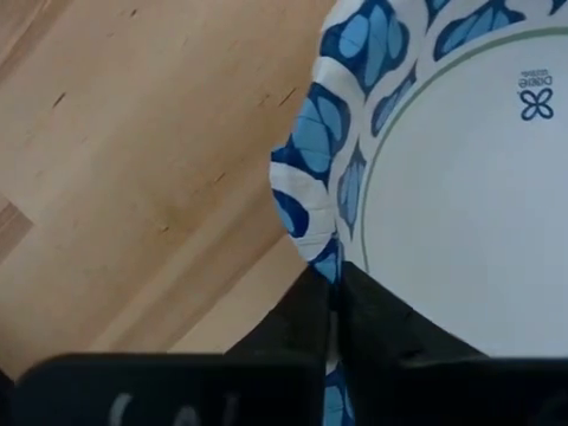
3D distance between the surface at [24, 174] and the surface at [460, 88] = 14.9 centimeters.
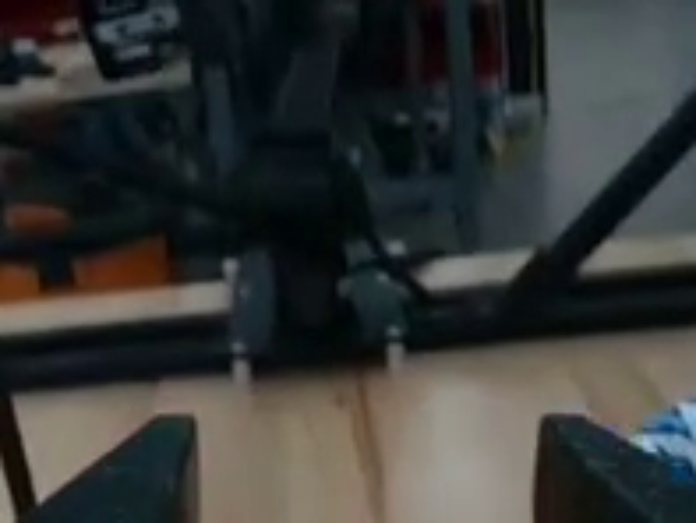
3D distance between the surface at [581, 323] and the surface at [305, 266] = 20.5 centimeters.
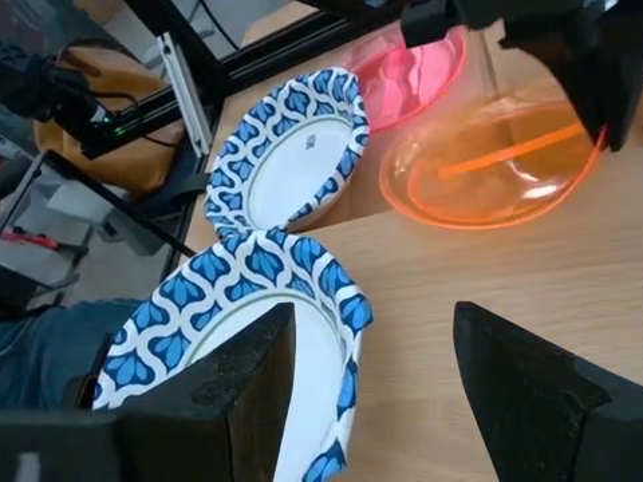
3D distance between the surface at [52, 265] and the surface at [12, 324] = 199.4 centimeters.
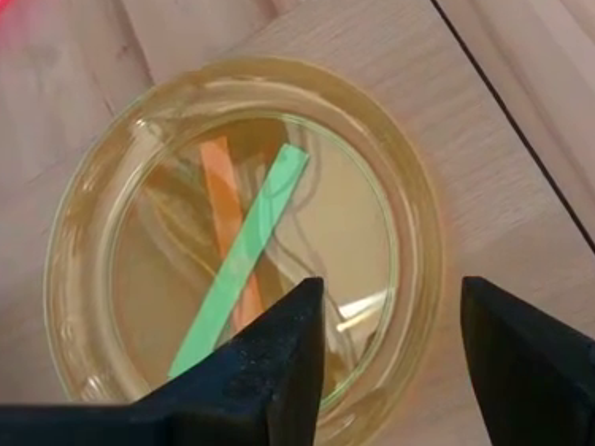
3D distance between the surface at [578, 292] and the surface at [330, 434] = 9.4 centimeters.
